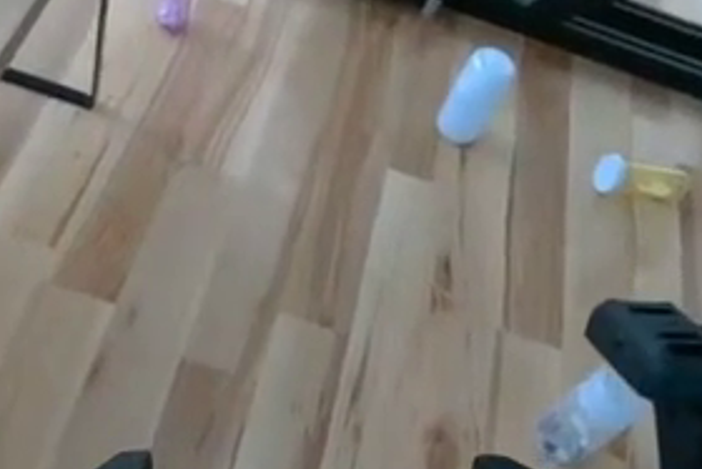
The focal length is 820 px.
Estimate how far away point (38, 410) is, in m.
0.41
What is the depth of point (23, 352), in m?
0.43
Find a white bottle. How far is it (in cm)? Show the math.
Position in the image: (485, 81)
Edge pixels: (453, 140), (501, 50)
Apparent size = √((501 - 453)² + (140 - 50)²) = 102 px
Real size ≈ 6.8 cm
Depth = focal length × real size / apparent size = 820 × 6.8 / 102 = 54.7 cm
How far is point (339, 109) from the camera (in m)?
0.57
